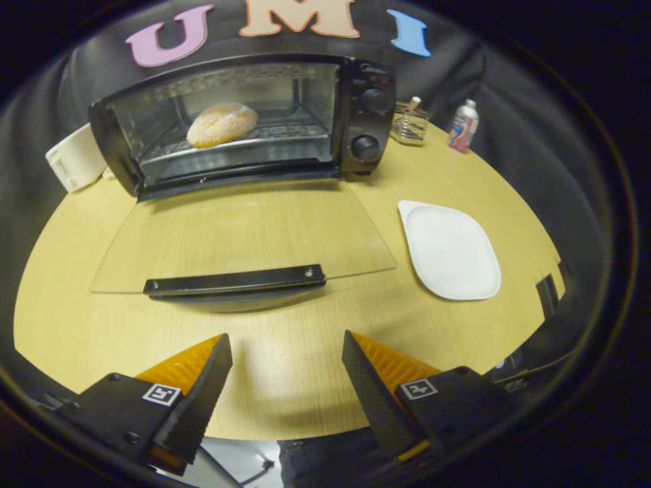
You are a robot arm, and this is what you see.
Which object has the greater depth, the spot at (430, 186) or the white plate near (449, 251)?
The spot at (430, 186)
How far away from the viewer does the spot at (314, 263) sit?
Approximately 20.4 cm
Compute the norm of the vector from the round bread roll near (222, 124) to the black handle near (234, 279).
Approximately 17.5 cm
